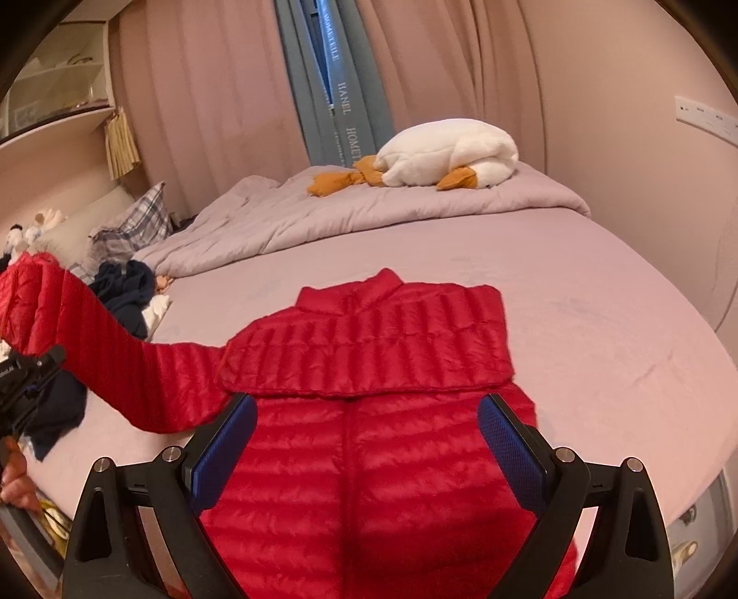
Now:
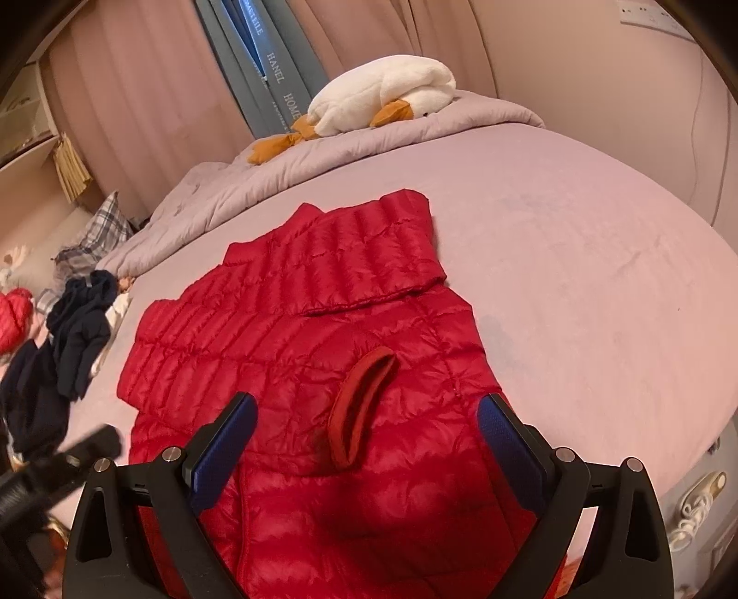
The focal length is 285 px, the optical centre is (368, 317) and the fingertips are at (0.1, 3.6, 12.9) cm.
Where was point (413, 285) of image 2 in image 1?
[494, 381]
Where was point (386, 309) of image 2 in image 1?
[470, 397]
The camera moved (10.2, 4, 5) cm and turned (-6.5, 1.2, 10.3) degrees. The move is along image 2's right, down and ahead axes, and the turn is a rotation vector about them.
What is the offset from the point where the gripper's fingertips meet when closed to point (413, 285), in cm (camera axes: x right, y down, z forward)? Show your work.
Match in image 1: (494, 381)
Lens distortion: too large to triangulate
Estimated depth ~ 24.5 cm
Right of the camera = (x - centre x) * depth / focal length = (413 - 368) * 24.5 / 285 = 3.9 cm
Down from the camera = (y - centre y) * depth / focal length = (285 - 317) * 24.5 / 285 = -2.8 cm
From the fingertips = (right, down, depth) - fingertips = (3.9, -2.8, 24.5) - (0.1, 3.6, 12.9) = (3.8, -6.4, 11.6) cm
If I closed now, would that point be between the fingertips? no
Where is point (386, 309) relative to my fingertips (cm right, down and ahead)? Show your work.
Match in image 1: (470, 397)
Lens distortion: too large to triangulate
Estimated depth ~ 24.3 cm
Right of the camera = (x - centre x) * depth / focal length = (386 - 368) * 24.3 / 285 = 1.5 cm
Down from the camera = (y - centre y) * depth / focal length = (309 - 317) * 24.3 / 285 = -0.7 cm
From the fingertips = (right, down, depth) - fingertips = (1.5, -0.7, 24.3) - (0.1, 3.6, 12.9) = (1.4, -4.3, 11.4) cm
If I closed now, would that point be between the fingertips? no
